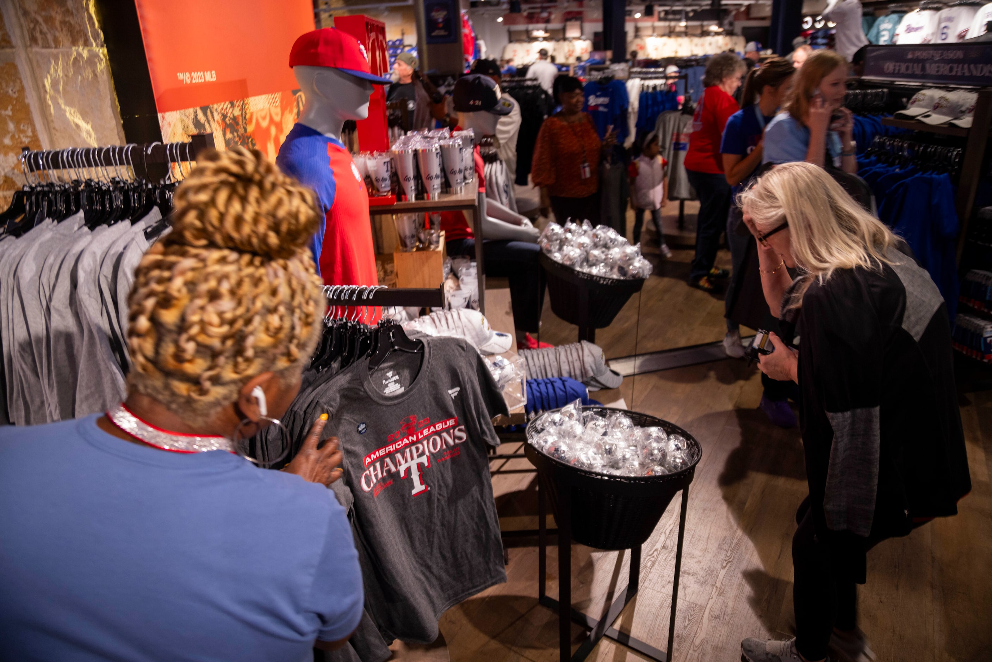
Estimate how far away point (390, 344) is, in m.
1.589
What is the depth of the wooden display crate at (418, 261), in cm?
260.9
